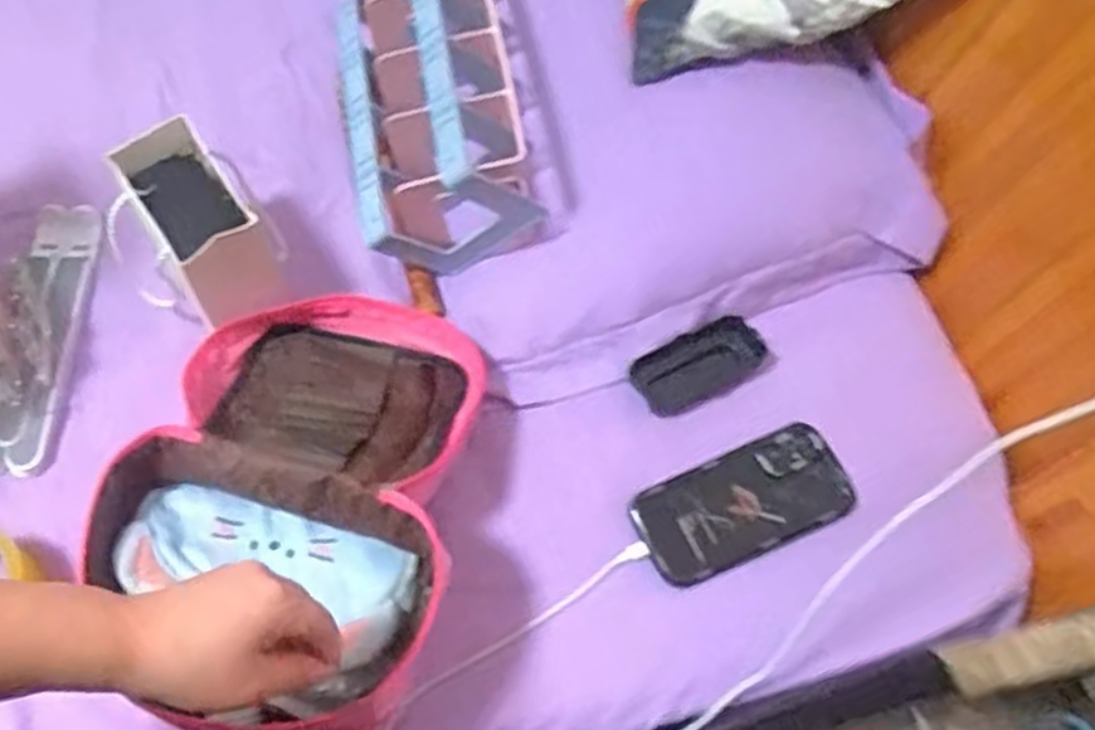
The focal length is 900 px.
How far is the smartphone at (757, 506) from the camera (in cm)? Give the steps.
Opposite edges: (645, 549), (839, 460)
Actual span across the line of sight ~ 16.7 cm
Apparent span = sqrt((839 - 645)**2 + (549 - 460)**2) = 213 px
Depth = focal length * actual span / apparent span = 900 * 16.7 / 213 = 70.6 cm
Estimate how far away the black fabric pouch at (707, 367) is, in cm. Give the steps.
Opposite edges: (638, 394), (763, 338)
Actual span across the line of sight ~ 11.5 cm
Apparent span = sqrt((763 - 638)**2 + (394 - 338)**2) = 137 px
Depth = focal length * actual span / apparent span = 900 * 11.5 / 137 = 75.5 cm
